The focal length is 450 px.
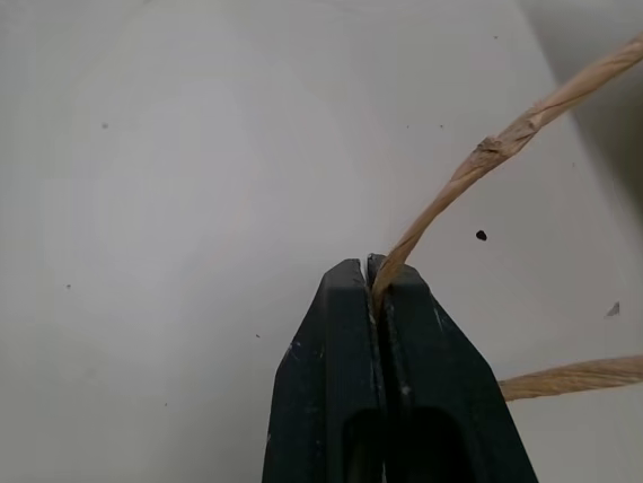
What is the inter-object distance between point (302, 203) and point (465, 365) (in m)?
0.061

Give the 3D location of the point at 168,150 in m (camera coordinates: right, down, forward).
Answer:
(-0.040, -0.024, 0.114)

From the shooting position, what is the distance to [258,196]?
113 mm

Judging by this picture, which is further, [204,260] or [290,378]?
[204,260]

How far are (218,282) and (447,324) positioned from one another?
55mm

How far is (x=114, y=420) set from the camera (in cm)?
9.3

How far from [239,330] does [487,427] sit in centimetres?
5.8

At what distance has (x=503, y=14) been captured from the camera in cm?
15.4

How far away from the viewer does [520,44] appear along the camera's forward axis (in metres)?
0.148

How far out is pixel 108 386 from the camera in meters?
0.095

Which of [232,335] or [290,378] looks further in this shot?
[232,335]

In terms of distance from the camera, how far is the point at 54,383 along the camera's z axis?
0.094 m

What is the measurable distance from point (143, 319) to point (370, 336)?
0.056 m

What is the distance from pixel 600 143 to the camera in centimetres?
13.3

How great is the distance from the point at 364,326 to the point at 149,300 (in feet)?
0.181

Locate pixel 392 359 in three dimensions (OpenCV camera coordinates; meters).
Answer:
(0.010, 0.017, 0.066)

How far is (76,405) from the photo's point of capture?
93 millimetres

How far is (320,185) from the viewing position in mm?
115

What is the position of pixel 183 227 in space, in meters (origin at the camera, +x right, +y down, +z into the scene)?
(-0.034, -0.003, 0.108)

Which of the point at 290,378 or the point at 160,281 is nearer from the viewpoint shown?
the point at 290,378

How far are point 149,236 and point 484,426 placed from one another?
8.3 cm
